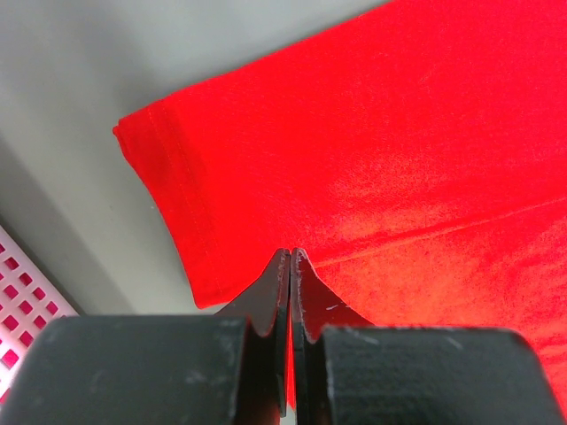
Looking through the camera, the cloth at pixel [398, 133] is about 0.17 m away.
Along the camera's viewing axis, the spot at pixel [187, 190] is 0.18 m out.
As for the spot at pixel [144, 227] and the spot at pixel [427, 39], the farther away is the spot at pixel [144, 227].
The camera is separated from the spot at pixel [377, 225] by 0.19 m.
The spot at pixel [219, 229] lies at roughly 0.19 m from the camera.
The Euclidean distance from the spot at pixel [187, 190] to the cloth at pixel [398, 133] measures 0.11 m.
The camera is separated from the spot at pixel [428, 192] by 0.18 m.
